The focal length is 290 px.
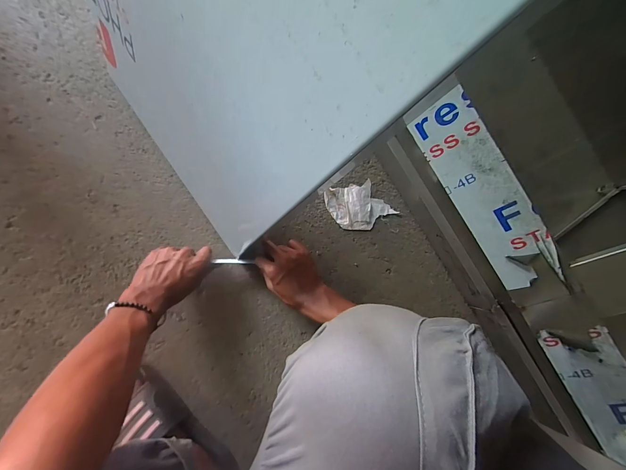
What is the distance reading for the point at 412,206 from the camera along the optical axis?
60.6 cm

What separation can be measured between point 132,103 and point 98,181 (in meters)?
0.152

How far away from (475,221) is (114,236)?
0.641 meters

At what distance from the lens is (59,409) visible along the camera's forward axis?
0.755ft

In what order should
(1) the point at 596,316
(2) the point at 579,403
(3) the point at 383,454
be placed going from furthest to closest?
(2) the point at 579,403, (1) the point at 596,316, (3) the point at 383,454

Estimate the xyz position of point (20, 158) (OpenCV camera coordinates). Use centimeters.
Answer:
(-50.1, -13.1, 49.9)

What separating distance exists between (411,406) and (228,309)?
0.441 metres

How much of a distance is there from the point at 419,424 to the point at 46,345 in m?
0.613

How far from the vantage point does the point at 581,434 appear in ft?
1.847

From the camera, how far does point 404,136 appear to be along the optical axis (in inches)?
20.95

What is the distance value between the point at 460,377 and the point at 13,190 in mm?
693

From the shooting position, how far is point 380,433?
0.520ft

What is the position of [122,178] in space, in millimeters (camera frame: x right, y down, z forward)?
(-344, -103, 526)

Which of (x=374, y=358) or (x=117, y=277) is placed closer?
(x=374, y=358)

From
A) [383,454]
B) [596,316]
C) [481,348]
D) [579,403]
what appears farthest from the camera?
[579,403]

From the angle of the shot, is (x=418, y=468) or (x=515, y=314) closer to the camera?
(x=418, y=468)

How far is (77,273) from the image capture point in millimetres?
503

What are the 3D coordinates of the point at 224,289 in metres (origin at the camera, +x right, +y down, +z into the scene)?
(-0.167, 0.102, 0.547)

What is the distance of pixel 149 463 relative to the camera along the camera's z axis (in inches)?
15.28

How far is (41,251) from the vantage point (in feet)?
1.638

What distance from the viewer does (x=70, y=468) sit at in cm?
20.3

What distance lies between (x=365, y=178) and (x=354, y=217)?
8.7 cm
